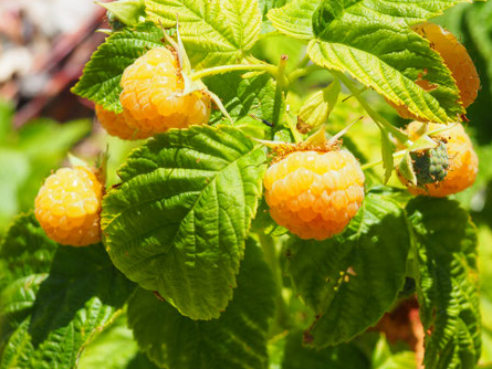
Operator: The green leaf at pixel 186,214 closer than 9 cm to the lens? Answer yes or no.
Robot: No
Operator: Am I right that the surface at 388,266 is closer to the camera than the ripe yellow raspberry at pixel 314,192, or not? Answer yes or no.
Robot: No
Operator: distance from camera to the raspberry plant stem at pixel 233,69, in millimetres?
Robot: 181 mm, roughly.
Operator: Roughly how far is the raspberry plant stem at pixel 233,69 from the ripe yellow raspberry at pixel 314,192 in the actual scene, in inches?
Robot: I get 1.3 in.
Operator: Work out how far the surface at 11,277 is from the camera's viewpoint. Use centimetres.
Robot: Estimated at 22.2 cm.
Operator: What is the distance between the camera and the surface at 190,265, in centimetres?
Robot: 17.8 cm from the camera.
